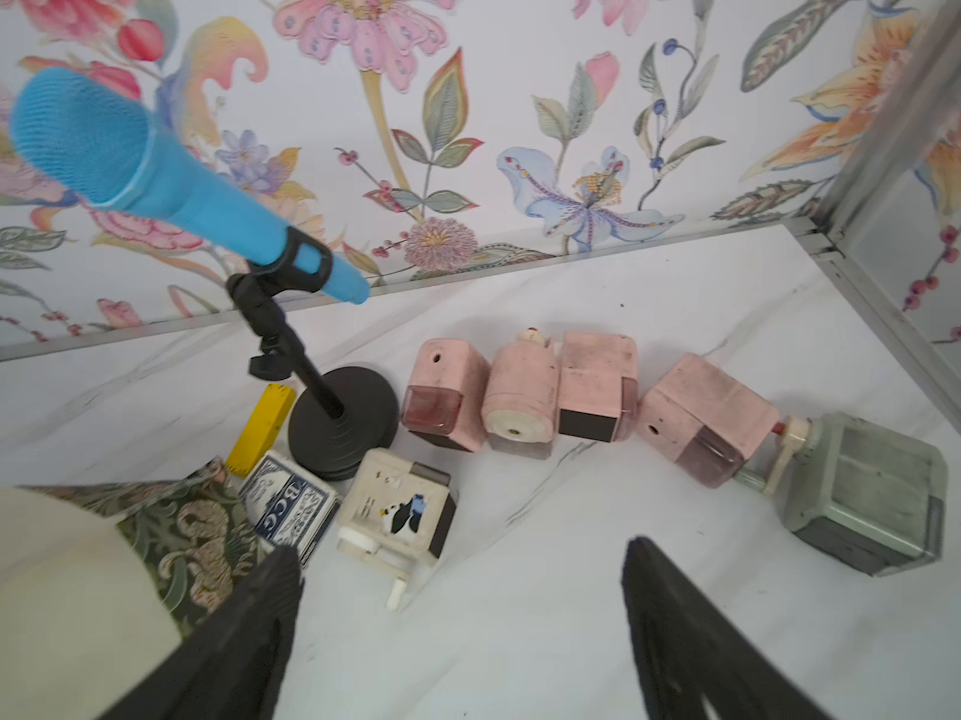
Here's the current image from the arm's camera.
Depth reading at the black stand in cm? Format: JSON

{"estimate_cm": 37.9}

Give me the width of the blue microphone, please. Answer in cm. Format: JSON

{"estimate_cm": 3.8}

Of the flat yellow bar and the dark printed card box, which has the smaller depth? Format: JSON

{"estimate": "dark printed card box"}

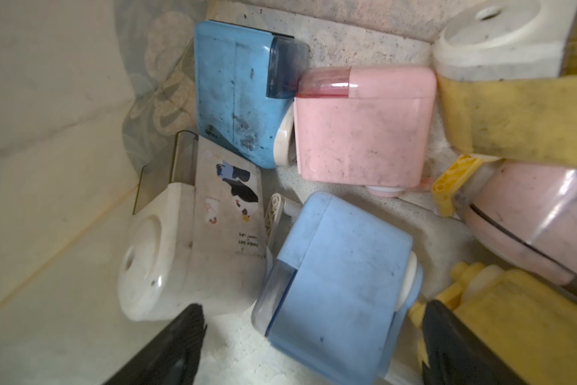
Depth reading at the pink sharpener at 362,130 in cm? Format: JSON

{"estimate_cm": 13.9}

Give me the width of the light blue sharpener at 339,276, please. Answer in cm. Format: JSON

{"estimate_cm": 7.5}

